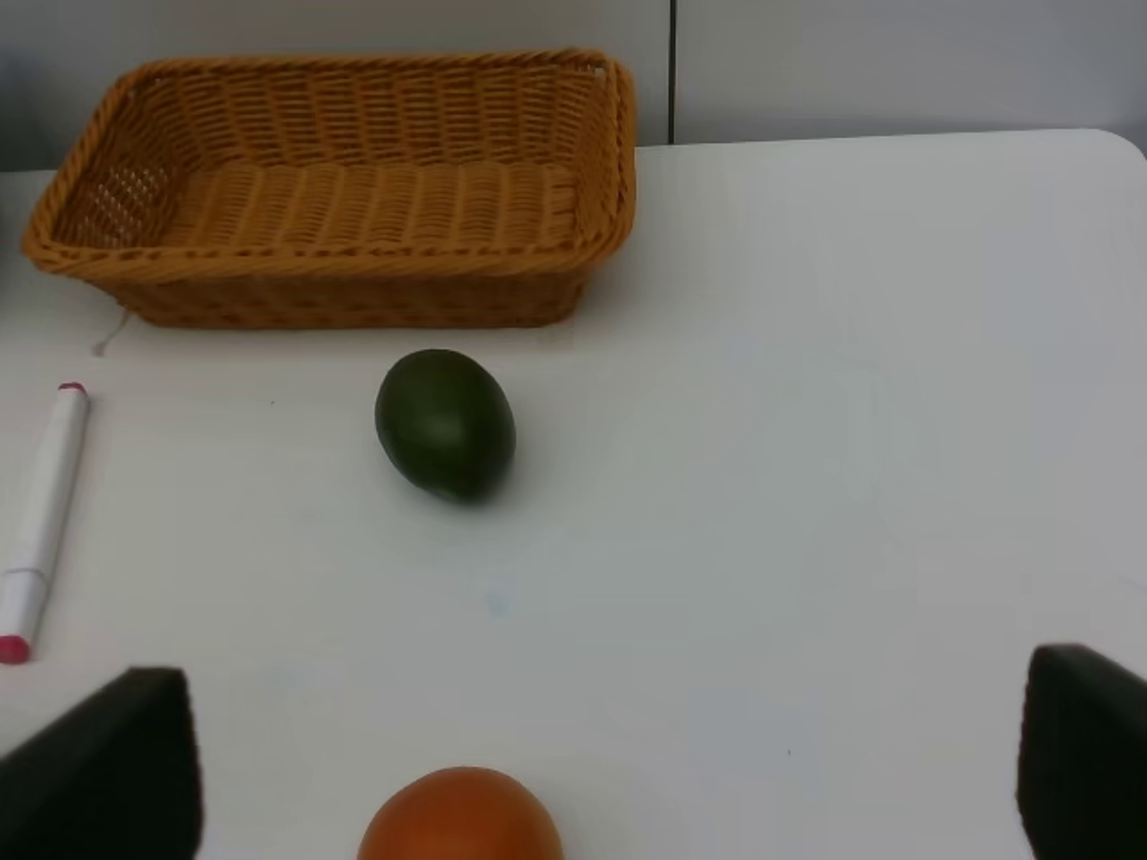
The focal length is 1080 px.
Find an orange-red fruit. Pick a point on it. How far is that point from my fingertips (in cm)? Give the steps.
Where the fingertips would meet: pixel (611, 714), depth ≈ 12.0 cm
Orange-red fruit: pixel (463, 821), depth ≈ 33.5 cm
Forward = object depth - fingertip depth = 33.5 - 12.0 = 21.5 cm
Right of the fingertips ≈ -3.7 cm
Down from the fingertips ≈ 8.8 cm
Distance = √(forward² + right² + down²) = √(21.5² + (-3.7)² + 8.8²) = 23.5 cm
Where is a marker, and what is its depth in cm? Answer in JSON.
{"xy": [42, 516], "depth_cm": 49.0}
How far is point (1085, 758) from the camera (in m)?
0.105
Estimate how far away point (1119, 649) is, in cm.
42.9
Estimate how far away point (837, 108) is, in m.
0.731
